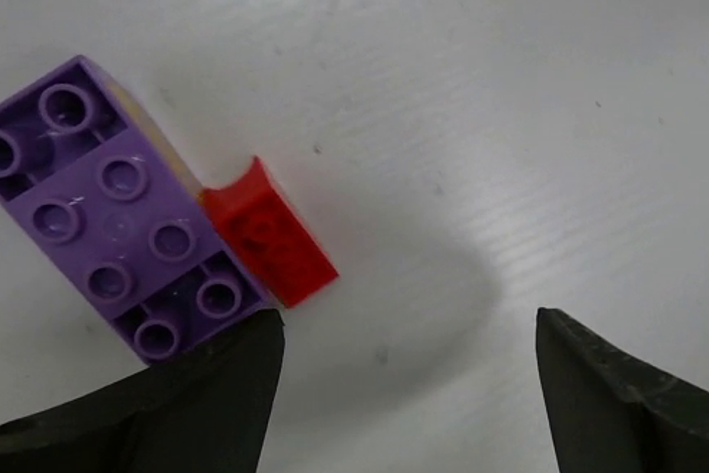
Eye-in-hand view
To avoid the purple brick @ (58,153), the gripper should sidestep right.
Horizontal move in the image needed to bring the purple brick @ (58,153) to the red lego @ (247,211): right.
